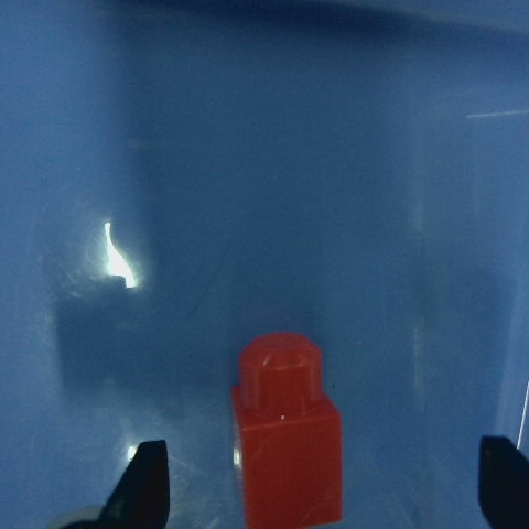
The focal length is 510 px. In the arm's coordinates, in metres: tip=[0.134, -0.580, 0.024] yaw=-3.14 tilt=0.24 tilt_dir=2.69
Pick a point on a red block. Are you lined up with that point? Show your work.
Red block: at (289, 445)
Going straight down, the gripper lands at: (320, 449)
Offset right in the picture ≈ -0.011 m
Offset up in the picture ≈ 0.005 m
Picture right, in the arm's axes = (cos(yaw), sin(yaw)) = (cos(-3.14), sin(-3.14)) = (-1.000, -0.002)
Picture up, in the arm's axes = (-sin(yaw), cos(yaw)) = (0.002, -1.000)
Move = offset right · picture right + offset up · picture up = -0.011 · (-1.000, -0.002) + 0.005 · (0.002, -1.000) = (0.011, -0.005) m
Goal = tip + move = (0.134, -0.580) + (0.011, -0.005) = (0.145, -0.585) m
Length of the move = √(0.011² + (-0.005)²) = 0.012 m
Lined up (within 0.02 m)? 0.012 < 0.02, so yes
